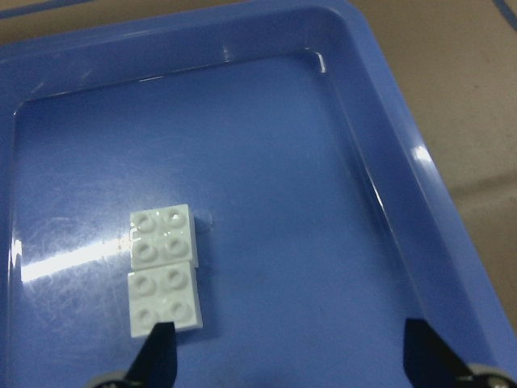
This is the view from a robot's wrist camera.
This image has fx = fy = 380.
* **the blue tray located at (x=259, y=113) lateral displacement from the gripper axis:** 1.2 cm to the left
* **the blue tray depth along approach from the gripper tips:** 10.6 cm
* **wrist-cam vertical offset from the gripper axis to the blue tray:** 10.1 cm up
